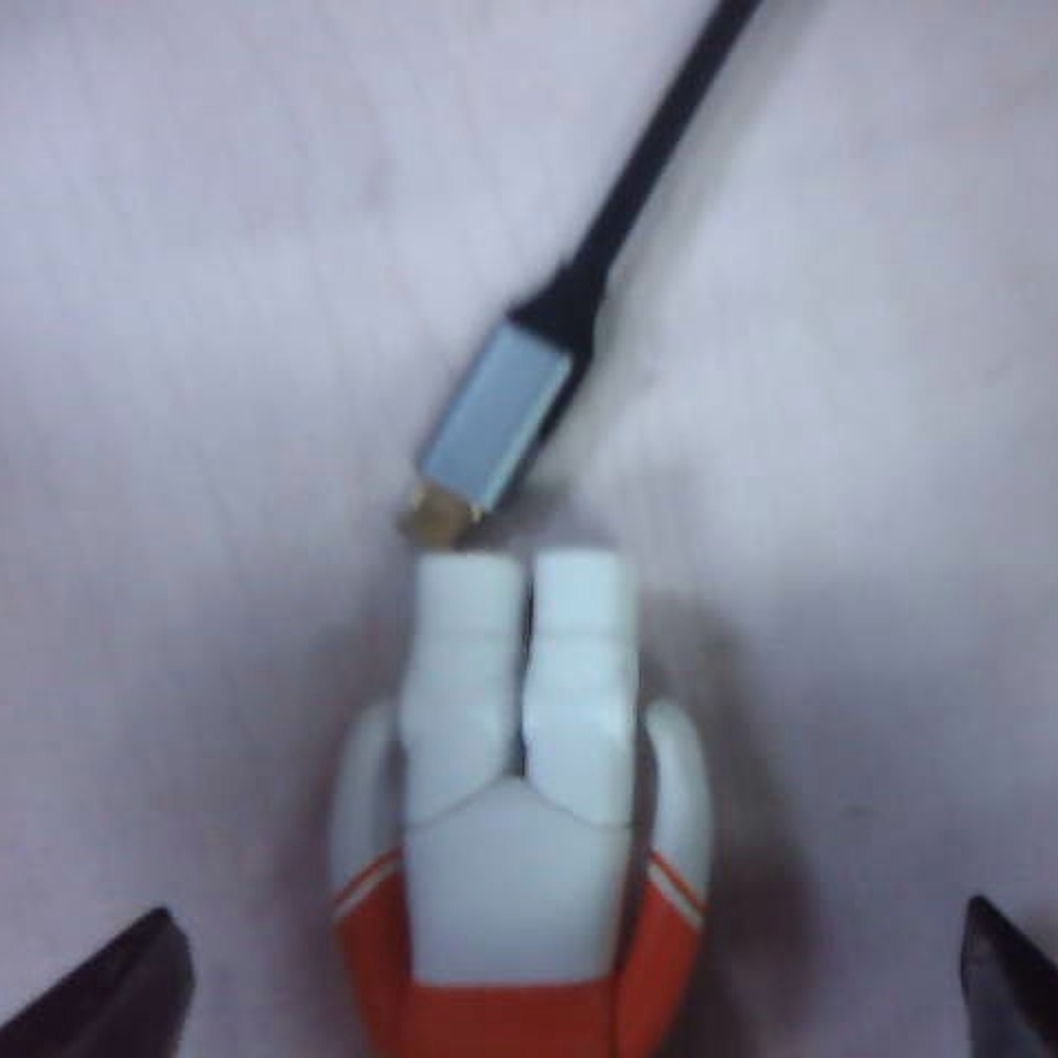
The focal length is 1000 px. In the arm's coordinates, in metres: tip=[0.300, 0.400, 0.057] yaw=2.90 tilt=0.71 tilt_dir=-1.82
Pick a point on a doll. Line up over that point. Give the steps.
Doll: pixel (519, 847)
Going straight down, the gripper lands at: (581, 913)
Offset right in the image ≈ -0.007 m
Offset up in the image ≈ 0.006 m
Image right, in the arm's axes = (cos(yaw), sin(yaw)) = (cos(2.90), sin(2.90)) = (-0.971, 0.239)
Image up, in the arm's axes = (-sin(yaw), cos(yaw)) = (-0.239, -0.971)
Move = offset right · image right + offset up · image up = -0.007 · (-0.971, 0.239) + 0.006 · (-0.239, -0.971) = (0.005, -0.007) m
New position = tip + move = (0.300, 0.400) + (0.005, -0.007) = (0.305, 0.393) m
Distance to move = √(0.005² + (-0.007)²) = 0.009 m
Lined up before the move (within 0.02 m)? 0.009 < 0.02, so yes
